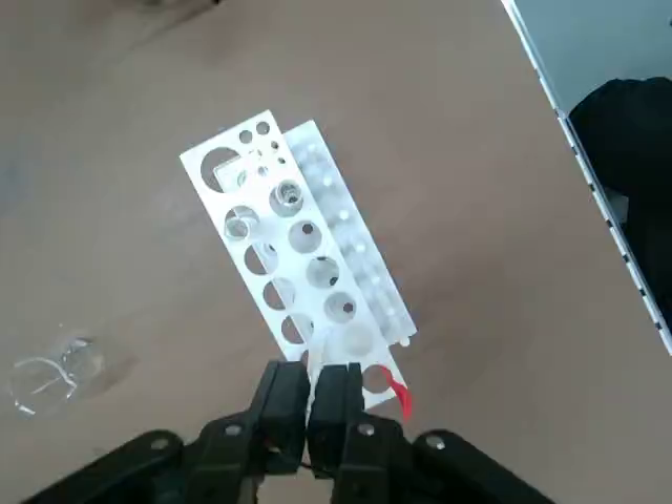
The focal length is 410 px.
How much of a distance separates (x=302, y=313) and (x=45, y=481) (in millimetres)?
336

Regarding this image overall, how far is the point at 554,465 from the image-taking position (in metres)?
0.417

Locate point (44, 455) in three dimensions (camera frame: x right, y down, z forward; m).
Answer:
(-0.286, 0.193, 0.391)

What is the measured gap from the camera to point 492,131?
372 millimetres

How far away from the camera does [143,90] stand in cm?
35.5

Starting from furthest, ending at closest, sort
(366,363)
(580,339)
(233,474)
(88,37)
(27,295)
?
(580,339) → (27,295) → (88,37) → (366,363) → (233,474)

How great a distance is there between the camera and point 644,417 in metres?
0.415

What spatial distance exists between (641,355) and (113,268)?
52.1cm

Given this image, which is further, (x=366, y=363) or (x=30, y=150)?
(x=30, y=150)

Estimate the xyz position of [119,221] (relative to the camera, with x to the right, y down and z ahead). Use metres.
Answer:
(-0.200, -0.032, 0.367)

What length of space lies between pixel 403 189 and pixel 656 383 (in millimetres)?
329

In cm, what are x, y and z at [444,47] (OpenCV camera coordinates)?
(9.4, -18.7, 36.1)

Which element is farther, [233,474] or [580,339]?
[580,339]

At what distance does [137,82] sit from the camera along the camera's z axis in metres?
0.354

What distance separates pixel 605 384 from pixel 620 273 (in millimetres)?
115

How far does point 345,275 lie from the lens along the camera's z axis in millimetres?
286

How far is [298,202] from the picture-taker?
0.278m

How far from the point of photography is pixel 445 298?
0.389 m

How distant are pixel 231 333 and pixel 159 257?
97 mm

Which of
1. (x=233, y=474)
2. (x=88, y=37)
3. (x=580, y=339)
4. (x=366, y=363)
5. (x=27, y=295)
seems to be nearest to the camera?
(x=233, y=474)

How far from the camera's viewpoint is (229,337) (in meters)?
0.385

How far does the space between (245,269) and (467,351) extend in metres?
0.239

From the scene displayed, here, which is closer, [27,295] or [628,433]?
[27,295]
